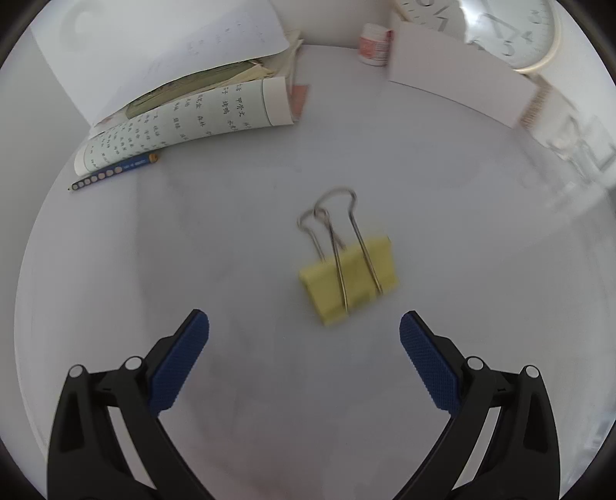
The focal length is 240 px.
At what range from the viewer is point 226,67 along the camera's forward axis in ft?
0.585

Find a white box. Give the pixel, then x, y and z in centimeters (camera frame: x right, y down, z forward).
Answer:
(457, 82), at (17.6, -19.2, 17.5)

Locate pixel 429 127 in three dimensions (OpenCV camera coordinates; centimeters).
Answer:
(12.1, -11.9, 18.2)

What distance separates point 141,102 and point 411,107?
0.984ft

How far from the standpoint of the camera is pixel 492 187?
0.156 metres

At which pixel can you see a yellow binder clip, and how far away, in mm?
[348, 278], 113 mm

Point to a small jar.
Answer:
(375, 44)

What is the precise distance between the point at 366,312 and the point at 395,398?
0.181 ft

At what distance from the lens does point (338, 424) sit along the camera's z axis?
10.4cm

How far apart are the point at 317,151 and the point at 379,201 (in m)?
0.061

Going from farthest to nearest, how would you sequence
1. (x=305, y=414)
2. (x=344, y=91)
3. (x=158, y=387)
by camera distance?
(x=344, y=91) → (x=305, y=414) → (x=158, y=387)

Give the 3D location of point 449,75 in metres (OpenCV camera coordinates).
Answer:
(0.163, -0.196, 0.171)

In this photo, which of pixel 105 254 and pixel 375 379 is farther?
pixel 105 254

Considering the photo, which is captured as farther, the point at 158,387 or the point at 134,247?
the point at 134,247

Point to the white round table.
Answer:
[250, 215]

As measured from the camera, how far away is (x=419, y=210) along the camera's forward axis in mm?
148

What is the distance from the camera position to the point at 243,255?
0.141 m

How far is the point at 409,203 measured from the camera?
15.1cm

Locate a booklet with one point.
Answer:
(184, 112)

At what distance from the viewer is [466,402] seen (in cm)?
4.6

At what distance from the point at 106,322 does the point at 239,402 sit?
116mm

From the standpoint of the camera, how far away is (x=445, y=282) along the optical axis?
0.426 feet

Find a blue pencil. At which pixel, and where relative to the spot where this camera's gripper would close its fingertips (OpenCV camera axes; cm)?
[115,171], offset (-18.9, -11.5, 4.1)
